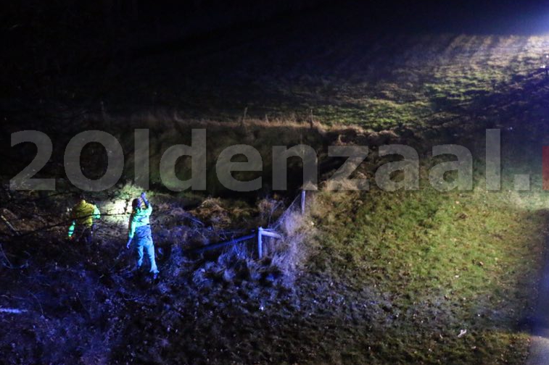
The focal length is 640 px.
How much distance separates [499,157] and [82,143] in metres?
13.1

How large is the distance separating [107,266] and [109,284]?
0.69 metres

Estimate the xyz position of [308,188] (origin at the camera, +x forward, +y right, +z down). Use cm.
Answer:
(1743, 92, 16)

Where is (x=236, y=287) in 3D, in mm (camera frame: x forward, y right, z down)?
(12829, -773, 2092)

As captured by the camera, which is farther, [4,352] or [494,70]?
[494,70]

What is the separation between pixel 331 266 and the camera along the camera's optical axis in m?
13.6

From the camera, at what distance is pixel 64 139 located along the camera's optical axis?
20.6 metres

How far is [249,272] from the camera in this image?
1332 centimetres

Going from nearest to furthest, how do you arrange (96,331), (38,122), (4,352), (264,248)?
(4,352) < (96,331) < (264,248) < (38,122)

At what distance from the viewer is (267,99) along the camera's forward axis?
2533cm

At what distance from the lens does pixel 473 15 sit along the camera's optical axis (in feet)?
145

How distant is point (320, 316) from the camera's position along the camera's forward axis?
38.4 feet

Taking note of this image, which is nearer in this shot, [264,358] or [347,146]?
[264,358]

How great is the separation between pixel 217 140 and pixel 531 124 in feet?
33.4

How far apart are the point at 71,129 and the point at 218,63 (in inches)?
489

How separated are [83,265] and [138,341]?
95.7 inches

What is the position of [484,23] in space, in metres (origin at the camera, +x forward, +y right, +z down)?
(41.15, 13.44, -10.23)

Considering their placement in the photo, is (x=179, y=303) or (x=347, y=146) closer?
(x=179, y=303)

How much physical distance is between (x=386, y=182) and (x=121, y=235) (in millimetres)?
7250

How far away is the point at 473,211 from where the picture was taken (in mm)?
15712

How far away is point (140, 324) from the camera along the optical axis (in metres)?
11.3

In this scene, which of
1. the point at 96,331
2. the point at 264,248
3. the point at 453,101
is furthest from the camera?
the point at 453,101

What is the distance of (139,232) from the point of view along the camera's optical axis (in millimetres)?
12333
